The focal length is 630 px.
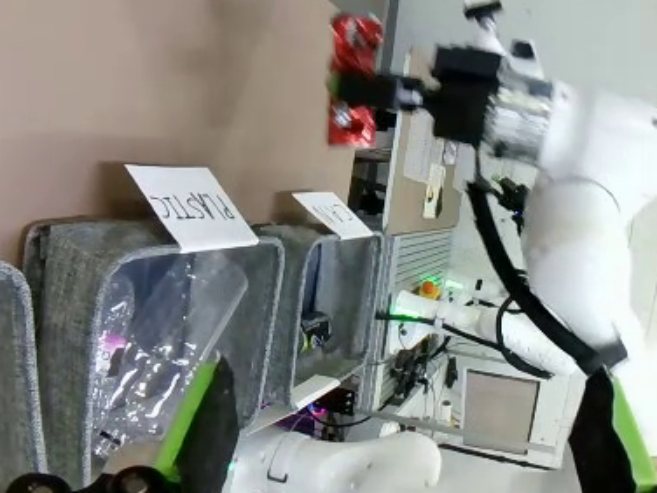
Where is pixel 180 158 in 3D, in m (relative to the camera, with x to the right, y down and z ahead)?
(-0.156, -0.092, 0.651)

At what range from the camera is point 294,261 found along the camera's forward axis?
75.8 centimetres

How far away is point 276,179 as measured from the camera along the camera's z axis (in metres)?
0.860

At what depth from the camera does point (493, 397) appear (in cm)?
272.1

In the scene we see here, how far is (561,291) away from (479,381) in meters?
2.344

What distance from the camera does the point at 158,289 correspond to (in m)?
0.649

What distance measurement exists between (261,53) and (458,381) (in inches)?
91.15

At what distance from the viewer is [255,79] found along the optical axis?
2.492ft

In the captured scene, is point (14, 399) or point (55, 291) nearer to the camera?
point (14, 399)

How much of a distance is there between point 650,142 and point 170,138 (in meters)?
0.467

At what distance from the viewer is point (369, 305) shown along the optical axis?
3.343 feet

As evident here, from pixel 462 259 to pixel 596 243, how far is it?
111.30 inches

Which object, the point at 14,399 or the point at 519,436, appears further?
the point at 519,436

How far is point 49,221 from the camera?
0.498m

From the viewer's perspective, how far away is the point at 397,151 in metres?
1.931

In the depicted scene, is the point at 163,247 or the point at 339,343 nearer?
the point at 163,247

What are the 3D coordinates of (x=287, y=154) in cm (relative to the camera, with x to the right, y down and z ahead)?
(-5.8, -12.7, 87.6)

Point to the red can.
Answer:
[355, 39]
